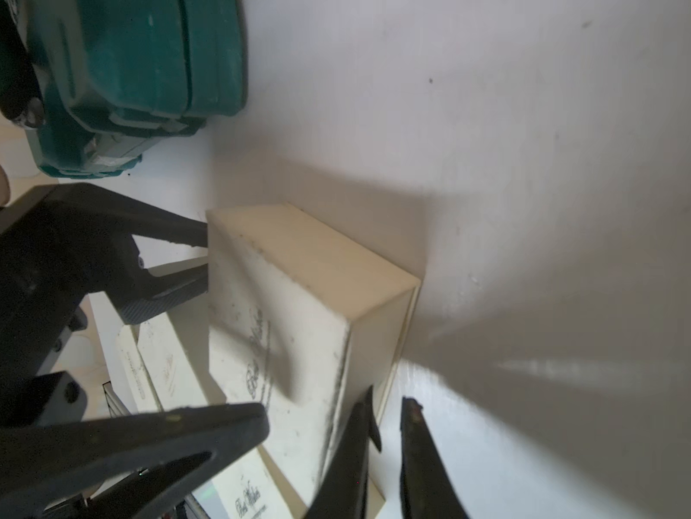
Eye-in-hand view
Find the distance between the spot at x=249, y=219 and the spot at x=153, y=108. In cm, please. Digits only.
5.7
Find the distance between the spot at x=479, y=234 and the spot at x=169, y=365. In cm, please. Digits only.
19.6
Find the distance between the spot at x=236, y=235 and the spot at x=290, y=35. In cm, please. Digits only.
7.4
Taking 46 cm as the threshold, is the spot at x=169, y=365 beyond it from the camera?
No.
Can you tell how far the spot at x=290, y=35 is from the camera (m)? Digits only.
0.112
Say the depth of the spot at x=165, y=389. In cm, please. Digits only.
20.7
